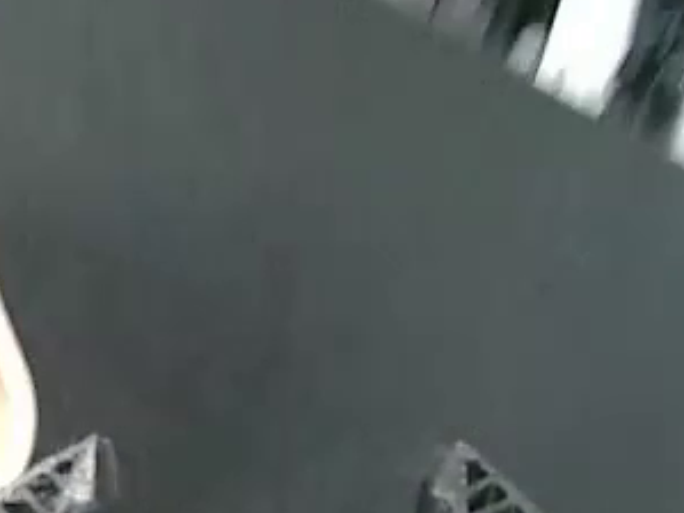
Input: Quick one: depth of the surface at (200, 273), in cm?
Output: 31.6
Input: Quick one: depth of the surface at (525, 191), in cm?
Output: 36.5
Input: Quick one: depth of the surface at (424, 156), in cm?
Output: 35.7
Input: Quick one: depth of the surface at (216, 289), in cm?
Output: 31.7
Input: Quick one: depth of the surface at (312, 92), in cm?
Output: 35.0
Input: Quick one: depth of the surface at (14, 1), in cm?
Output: 32.2
